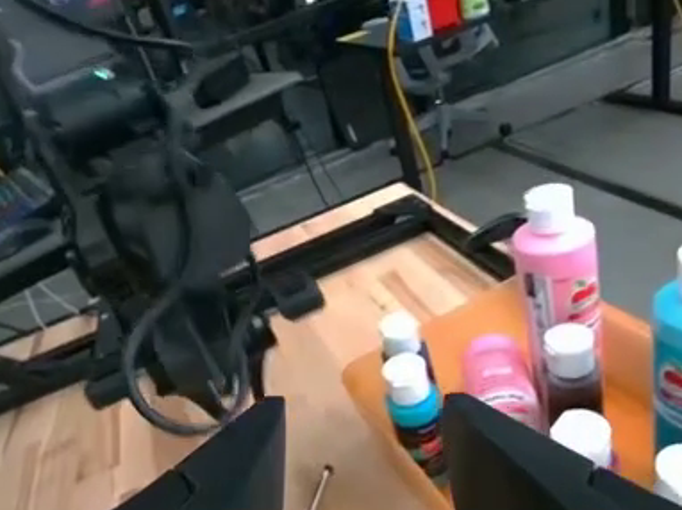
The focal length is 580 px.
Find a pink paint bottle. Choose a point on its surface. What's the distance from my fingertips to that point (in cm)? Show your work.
Where the fingertips would meet: at (374, 412), depth ≈ 10.9 cm
Pink paint bottle: at (554, 238), depth ≈ 35.7 cm
Forward = object depth - fingertip depth = 35.7 - 10.9 = 24.8 cm
Right of the fingertips ≈ 13.5 cm
Down from the fingertips ≈ -6.6 cm
Total distance = sqrt(forward^2 + right^2 + down^2) = sqrt(24.8^2 + 13.5^2 + (-6.6)^2) = 29.0 cm
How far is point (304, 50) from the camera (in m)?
3.50
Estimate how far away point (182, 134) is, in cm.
36.0
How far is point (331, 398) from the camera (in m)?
0.52
